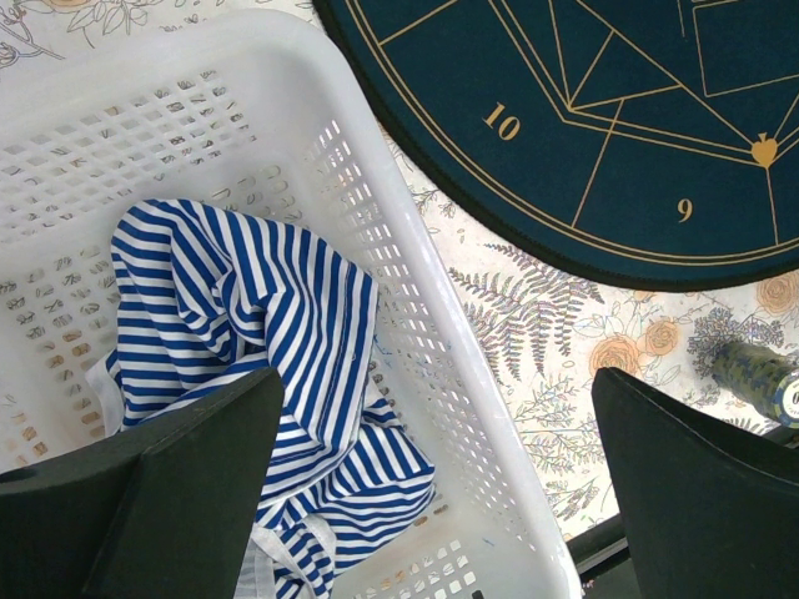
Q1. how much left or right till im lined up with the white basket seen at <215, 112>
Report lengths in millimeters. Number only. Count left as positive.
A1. 111

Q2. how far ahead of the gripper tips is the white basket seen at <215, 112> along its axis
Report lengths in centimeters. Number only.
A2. 15.6

